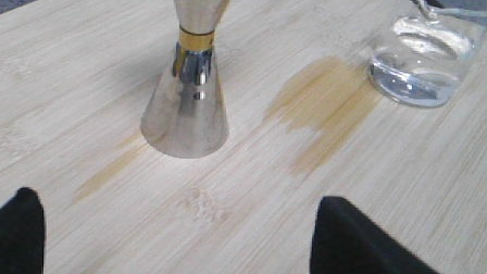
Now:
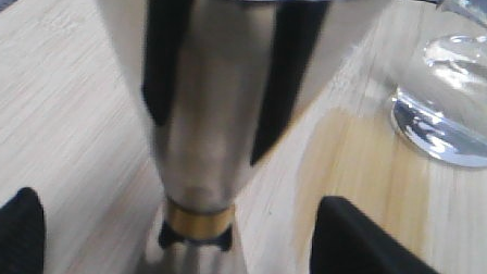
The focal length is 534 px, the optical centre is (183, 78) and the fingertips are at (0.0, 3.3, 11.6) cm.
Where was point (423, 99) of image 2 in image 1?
[390, 56]
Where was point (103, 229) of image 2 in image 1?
[155, 80]
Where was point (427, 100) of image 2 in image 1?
[393, 57]
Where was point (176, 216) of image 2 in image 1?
[183, 37]
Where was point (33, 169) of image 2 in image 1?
[125, 44]
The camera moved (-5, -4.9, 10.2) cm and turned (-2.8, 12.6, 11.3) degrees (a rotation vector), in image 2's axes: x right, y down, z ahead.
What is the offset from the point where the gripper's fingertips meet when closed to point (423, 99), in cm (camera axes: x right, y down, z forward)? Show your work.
In image 1: (390, 56)
Lens distortion: small
Without the rotation = (390, 56) rotated by (2.8, -12.6, -11.3) degrees = (255, 5)
Disparity in x = 255 - 423 = -168 px
Pixels from centre = 255 - 183 = 72 px
Depth = (focal length * move right - pixels from centre * move ahead) / disparity = (534 * (-5) - 72 * 10.2) / (-168) = (-2670 - 734.4) / (-168) = -3404.4 / (-168) = 20.3 cm
Right of the camera = (x - centre x) * depth / focal length = (423 - 183) * 20.3 / 534 = 9.1 cm
Down from the camera = (y - centre y) * depth / focal length = (99 - 78) * 20.3 / 534 = 0.8 cm
From the fingertips = (right, down, depth) - fingertips = (9.1, 0.8, 20.3) - (0.0, 3.3, 11.6) = (9.1, -2.5, 8.7) cm
Between the fingers? no
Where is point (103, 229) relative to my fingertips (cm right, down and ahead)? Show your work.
In image 1: (155, 80)
Lens distortion: small
Without the rotation = (155, 80) rotated by (2.8, -12.6, -11.3) degrees = (33, 71)
Disparity in y = 71 - 229 = -158 px
Pixels from centre = 71 - 78 = -7 px
Depth = (focal length * move down - pixels from centre * move ahead) / disparity = (534 * (-4.9) - (-7) * 10.2) / (-158) = (-2616.6 - (-71.4)) / (-158) = -2545.2 / (-158) = 16.1 cm
Right of the camera = (x - centre x) * depth / focal length = (103 - 183) * 16.1 / 534 = -2.4 cm
Down from the camera = (y - centre y) * depth / focal length = (229 - 78) * 16.1 / 534 = 4.6 cm
From the fingertips = (right, down, depth) - fingertips = (-2.4, 4.6, 16.1) - (0.0, 3.3, 11.6) = (-2.4, 1.3, 4.5) cm
Between the fingers? no
